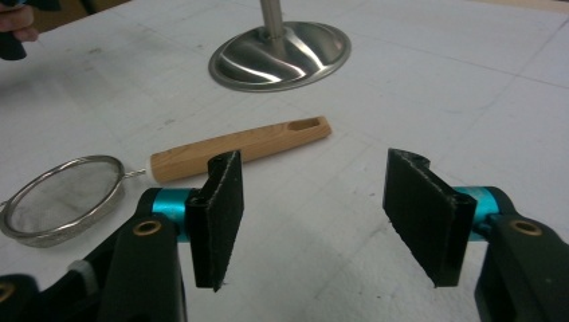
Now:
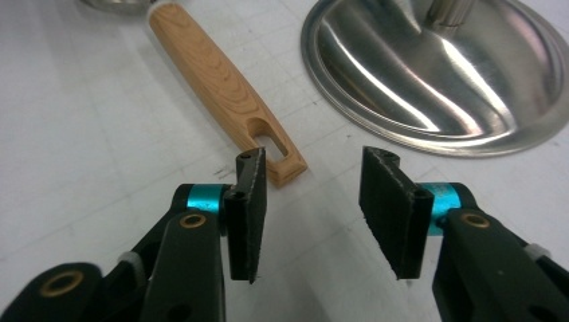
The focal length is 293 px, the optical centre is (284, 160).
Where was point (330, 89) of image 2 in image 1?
[222, 79]
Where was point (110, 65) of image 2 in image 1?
[104, 98]
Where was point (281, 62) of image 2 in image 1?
[198, 76]
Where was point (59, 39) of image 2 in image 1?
[74, 95]
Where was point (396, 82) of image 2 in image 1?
[254, 68]
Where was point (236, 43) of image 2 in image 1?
[174, 74]
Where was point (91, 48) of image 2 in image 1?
[93, 94]
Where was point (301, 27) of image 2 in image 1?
[209, 60]
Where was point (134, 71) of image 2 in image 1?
[118, 98]
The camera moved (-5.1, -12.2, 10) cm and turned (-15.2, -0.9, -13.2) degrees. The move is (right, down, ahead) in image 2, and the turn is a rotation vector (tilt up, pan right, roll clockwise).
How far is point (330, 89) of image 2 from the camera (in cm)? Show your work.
Match in image 1: (222, 79)
Lens distortion: small
Corrected for the turn = (222, 79) rotated by (15.2, 0.9, 13.2) degrees = (252, -26)
Shift in y = -26 - 89 = -115 px
Pixels from centre = -26 - 160 = -186 px
Depth = (focal length * move down - pixels from centre * move ahead) / shift = (293 * (-12.2) - (-186) * 10) / (-115) = (-3574.6 - (-1860)) / (-115) = -1714.6 / (-115) = 14.9 cm
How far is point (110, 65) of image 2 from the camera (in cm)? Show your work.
Match in image 1: (104, 98)
Lens distortion: small
Corrected for the turn = (104, 98) rotated by (15.2, 0.9, 13.2) degrees = (120, -34)
Shift in y = -34 - 65 = -99 px
Pixels from centre = -34 - 160 = -194 px
Depth = (focal length * move down - pixels from centre * move ahead) / shift = (293 * (-12.2) - (-194) * 10) / (-99) = (-3574.6 - (-1940)) / (-99) = -1634.6 / (-99) = 16.5 cm
